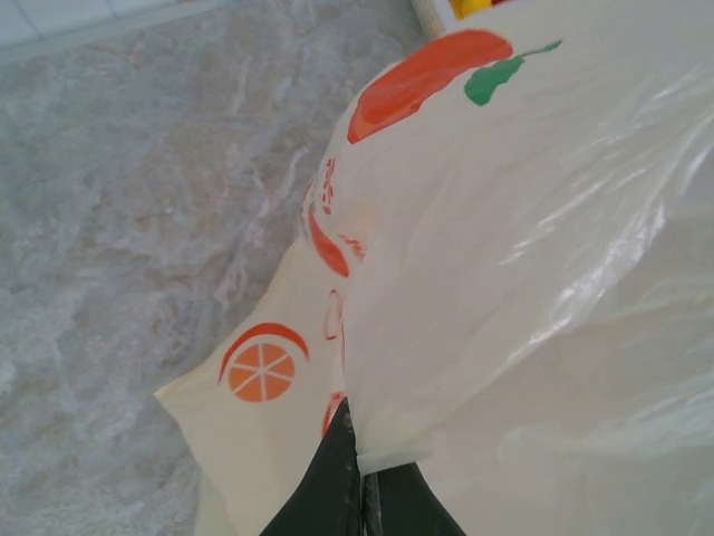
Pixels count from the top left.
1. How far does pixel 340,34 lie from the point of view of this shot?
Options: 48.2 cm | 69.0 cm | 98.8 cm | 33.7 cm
48.2 cm
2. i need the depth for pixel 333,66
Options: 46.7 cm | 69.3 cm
46.7 cm
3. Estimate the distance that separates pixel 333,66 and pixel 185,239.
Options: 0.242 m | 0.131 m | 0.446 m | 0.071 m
0.242 m
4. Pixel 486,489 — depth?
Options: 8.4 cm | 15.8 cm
15.8 cm
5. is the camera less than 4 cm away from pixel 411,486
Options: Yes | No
No
